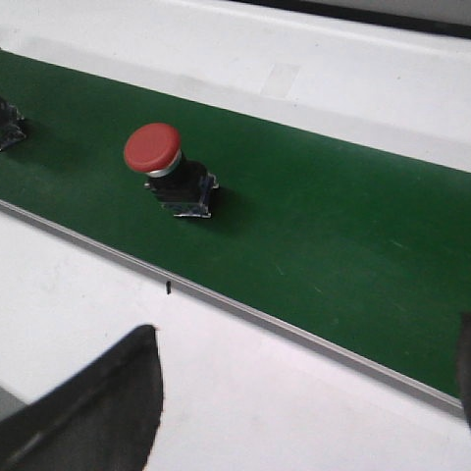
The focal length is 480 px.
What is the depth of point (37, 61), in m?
0.512
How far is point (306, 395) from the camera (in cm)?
36.2
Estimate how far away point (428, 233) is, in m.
0.323
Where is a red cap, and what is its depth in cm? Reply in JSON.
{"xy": [151, 147], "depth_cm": 30.1}
